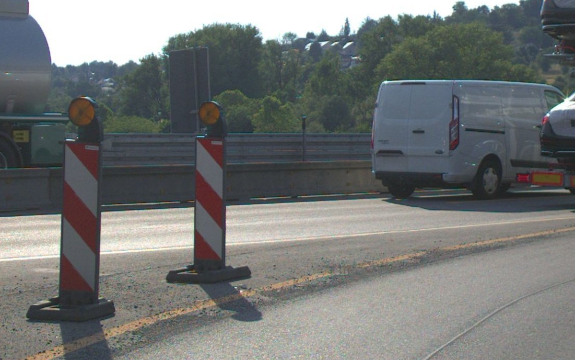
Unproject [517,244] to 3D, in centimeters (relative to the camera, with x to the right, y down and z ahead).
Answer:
(254, 71, 1981)

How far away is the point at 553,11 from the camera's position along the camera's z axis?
26725mm

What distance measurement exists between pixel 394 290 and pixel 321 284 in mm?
752

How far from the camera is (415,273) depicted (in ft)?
52.9

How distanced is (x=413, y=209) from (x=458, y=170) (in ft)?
8.81

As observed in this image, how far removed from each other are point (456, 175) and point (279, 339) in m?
17.4

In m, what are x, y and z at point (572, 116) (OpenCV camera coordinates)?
(4.25, -0.93, 26.69)

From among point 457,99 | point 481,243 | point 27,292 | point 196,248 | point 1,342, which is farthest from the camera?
point 457,99

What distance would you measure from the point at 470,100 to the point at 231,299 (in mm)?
15492

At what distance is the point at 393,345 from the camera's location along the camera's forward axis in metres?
11.3

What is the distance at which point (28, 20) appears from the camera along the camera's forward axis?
31.2 m

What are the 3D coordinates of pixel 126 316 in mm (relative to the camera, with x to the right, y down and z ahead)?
(-1114, 937, 12391)

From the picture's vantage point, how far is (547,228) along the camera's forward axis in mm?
22329

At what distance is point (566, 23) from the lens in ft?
87.7

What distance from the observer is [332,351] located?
1090 cm

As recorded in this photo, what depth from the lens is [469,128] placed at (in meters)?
28.8

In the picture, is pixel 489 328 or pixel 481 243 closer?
pixel 489 328

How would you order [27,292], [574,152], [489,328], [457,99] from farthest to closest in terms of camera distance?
[457,99], [574,152], [27,292], [489,328]

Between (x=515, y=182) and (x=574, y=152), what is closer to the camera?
(x=574, y=152)

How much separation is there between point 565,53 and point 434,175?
2.81 m

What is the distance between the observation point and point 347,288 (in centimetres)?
1471

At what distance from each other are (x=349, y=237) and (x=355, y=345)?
358 inches

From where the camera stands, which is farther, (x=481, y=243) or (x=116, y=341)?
(x=481, y=243)
